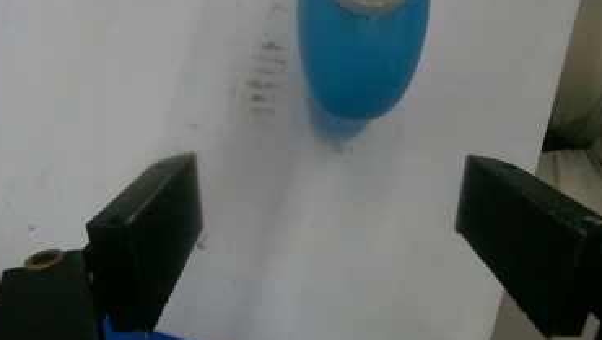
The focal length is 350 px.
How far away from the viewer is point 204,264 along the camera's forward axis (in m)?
0.30

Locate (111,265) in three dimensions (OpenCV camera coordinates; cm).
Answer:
(-3.8, 1.9, 7.0)

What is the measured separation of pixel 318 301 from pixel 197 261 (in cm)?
10.9

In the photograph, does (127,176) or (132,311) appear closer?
(132,311)

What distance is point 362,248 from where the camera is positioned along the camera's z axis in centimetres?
29.9

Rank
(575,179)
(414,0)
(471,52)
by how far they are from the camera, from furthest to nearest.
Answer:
(575,179), (471,52), (414,0)

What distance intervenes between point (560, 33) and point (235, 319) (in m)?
0.36

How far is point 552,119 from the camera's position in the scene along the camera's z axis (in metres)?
0.47

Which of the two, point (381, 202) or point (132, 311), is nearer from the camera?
point (132, 311)

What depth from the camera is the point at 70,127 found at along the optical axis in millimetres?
304

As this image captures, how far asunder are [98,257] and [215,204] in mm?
236

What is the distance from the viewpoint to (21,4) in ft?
0.99

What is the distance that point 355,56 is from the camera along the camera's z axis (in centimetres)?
12.9

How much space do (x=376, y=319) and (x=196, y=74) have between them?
10.19 inches

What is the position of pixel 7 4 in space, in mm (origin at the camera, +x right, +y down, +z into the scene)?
(-260, -147, 303)

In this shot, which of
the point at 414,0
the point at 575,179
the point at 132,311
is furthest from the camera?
the point at 575,179

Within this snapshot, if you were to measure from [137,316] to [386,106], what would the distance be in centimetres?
11.7

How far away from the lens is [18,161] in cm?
30.7

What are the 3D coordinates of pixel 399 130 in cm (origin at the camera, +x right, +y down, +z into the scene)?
(8.2, -3.3, 29.5)

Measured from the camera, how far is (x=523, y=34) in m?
0.29

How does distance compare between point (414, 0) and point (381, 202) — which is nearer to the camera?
point (414, 0)

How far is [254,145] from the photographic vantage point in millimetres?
299

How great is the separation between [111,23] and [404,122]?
266 mm
